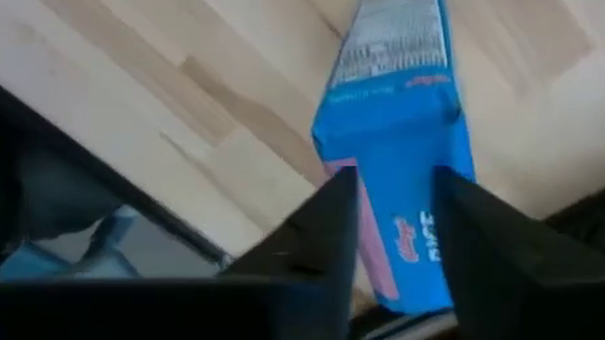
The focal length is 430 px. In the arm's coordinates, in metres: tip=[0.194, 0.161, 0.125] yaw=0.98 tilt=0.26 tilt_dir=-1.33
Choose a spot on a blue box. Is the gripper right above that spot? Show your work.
Blue box: at (393, 132)
Going straight down, the gripper lands at: (405, 182)
Offset right in the image ≈ -0.004 m
Offset up in the image ≈ 0.013 m
Image right, in the arm's axes = (cos(yaw), sin(yaw)) = (cos(0.98), sin(0.98)) = (0.557, 0.830)
Image up, in the arm's axes = (-sin(yaw), cos(yaw)) = (-0.830, 0.557)
Move = offset right * image right + offset up * image up = -0.004 * (0.557, 0.830) + 0.013 * (-0.830, 0.557) = (-0.013, 0.004) m
New position = tip + move = (0.194, 0.161) + (-0.013, 0.004) = (0.181, 0.165) m
Distance to move = sqrt((-0.013)^2 + 0.004^2) = 0.014 m
Lined up (within 0.02 m)? 0.014 < 0.02, so yes
